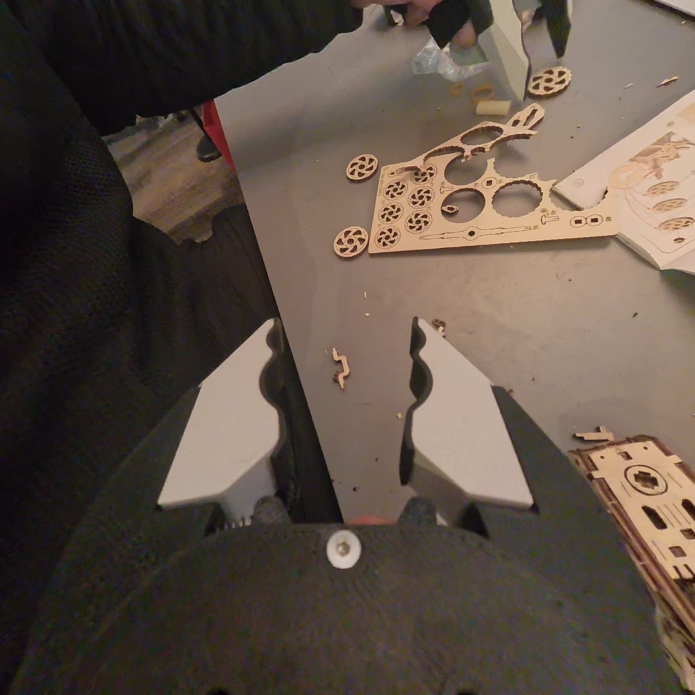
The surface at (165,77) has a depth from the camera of 279 mm.
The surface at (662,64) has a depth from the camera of 220 mm.
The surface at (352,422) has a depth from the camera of 205 mm.
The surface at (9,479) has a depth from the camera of 133 mm.
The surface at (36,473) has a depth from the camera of 141 mm.
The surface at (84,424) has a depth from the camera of 161 mm.
